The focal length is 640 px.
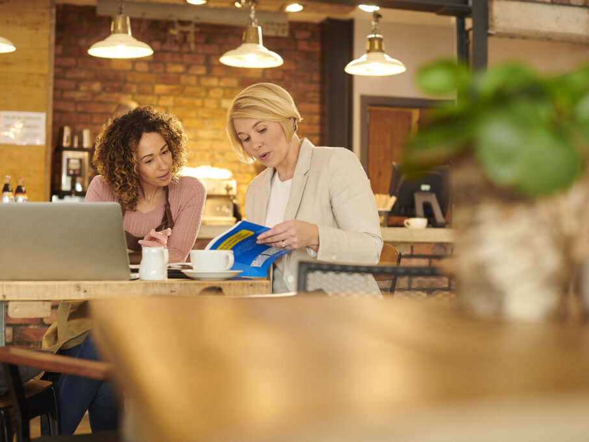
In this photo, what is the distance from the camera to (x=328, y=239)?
183 centimetres

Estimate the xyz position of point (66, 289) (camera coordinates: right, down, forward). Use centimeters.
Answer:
(-50, 15, 138)

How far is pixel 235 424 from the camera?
0.91ft

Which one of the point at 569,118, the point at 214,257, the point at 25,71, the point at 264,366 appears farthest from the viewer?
the point at 25,71

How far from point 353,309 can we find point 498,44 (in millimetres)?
6145

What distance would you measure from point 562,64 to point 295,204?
4657 mm

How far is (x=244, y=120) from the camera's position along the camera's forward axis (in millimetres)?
2149

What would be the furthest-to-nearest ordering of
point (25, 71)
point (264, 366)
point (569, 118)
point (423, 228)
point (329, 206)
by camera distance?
point (25, 71) → point (423, 228) → point (329, 206) → point (569, 118) → point (264, 366)

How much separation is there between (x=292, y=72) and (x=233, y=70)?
60 centimetres

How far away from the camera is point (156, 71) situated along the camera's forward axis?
20.2 feet

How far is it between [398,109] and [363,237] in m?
5.35

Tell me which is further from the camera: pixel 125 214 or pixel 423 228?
pixel 423 228

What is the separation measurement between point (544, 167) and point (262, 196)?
1.71 meters

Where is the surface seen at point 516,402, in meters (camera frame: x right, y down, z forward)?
(0.11, 0.09, 0.31)

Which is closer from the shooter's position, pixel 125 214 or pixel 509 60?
pixel 509 60

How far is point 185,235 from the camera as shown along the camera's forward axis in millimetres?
2339

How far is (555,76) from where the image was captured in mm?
623

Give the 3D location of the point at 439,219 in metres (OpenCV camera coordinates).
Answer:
(0.93, -0.01, 4.10)

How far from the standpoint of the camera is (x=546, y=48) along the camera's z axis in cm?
614

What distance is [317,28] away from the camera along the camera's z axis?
6.53 metres

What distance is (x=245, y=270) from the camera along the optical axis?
1.75 m

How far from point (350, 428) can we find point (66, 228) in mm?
1191

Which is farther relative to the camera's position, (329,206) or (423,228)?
(423,228)
